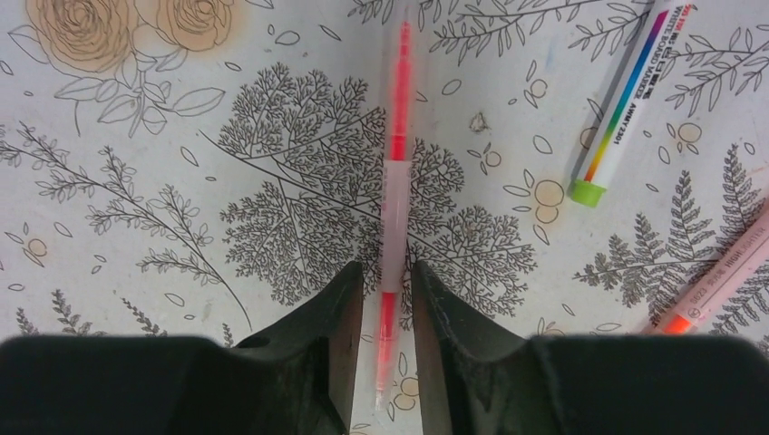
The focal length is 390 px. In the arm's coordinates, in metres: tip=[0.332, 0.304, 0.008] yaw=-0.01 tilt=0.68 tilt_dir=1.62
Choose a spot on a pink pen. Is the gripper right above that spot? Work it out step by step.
Pink pen: at (745, 256)
Going straight down, the gripper lands at: (386, 268)
Error right in the image ≈ 0.128 m
Error up in the image ≈ 0.008 m
Image right, in the arm's axes = (cos(yaw), sin(yaw)) = (cos(-0.01), sin(-0.01)) = (1.000, -0.010)
Image up, in the arm's axes = (-sin(yaw), cos(yaw)) = (0.010, 1.000)
Move = error right × image right + error up × image up = 0.128 × (1.000, -0.010) + 0.008 × (0.010, 1.000) = (0.128, 0.007) m
Goal = tip + move = (0.332, 0.304) + (0.128, 0.007) = (0.460, 0.311) m
Distance to move = √(0.128² + 0.007²) = 0.128 m
Lined up (within 0.02 m)? 0.128 ≥ 0.02, so no
